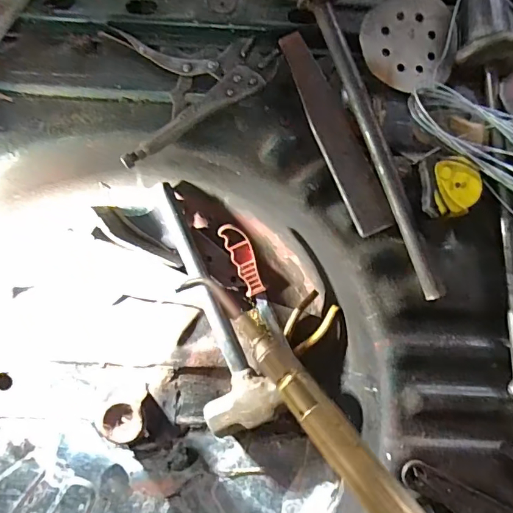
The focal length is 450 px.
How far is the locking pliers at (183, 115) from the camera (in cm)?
52.8
